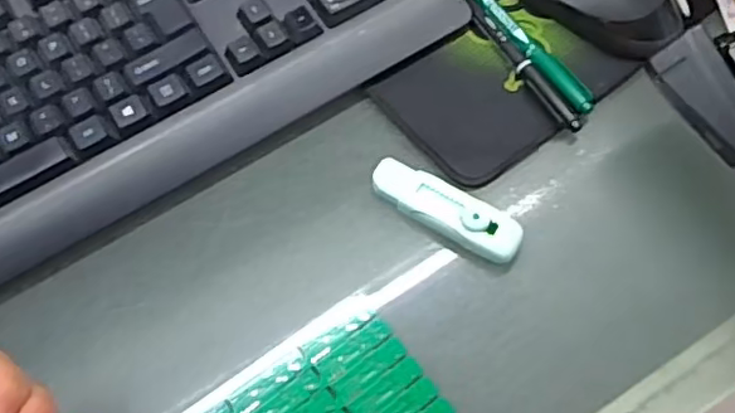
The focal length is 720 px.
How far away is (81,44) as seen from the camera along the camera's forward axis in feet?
1.387

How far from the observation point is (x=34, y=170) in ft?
1.308

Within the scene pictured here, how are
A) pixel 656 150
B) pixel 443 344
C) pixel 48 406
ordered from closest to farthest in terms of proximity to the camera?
1. pixel 48 406
2. pixel 443 344
3. pixel 656 150

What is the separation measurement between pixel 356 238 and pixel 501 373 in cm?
11.1

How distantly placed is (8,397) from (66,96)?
186 mm

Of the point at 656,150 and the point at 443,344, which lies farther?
the point at 656,150

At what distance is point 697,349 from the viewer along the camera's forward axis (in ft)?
1.199

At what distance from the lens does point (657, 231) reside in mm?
395

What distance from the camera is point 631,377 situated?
36.3 cm

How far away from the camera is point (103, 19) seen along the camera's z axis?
1.402 ft

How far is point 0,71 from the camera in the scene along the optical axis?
0.415 meters

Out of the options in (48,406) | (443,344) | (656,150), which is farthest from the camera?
(656,150)

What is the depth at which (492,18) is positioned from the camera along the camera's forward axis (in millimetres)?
446

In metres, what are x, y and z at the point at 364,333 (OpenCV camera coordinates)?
(-0.001, 0.066, 0.371)

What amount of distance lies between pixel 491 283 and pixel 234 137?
0.173 metres

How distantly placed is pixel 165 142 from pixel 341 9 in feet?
0.422

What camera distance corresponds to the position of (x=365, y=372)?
358 mm

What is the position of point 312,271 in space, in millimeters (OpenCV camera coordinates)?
(-30, 37, 402)

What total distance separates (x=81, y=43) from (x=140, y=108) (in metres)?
0.054

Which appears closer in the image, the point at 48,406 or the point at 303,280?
the point at 48,406

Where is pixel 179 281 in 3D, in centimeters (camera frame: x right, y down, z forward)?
(-10.2, 4.2, 39.5)

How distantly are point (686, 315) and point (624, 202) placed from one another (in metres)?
0.071
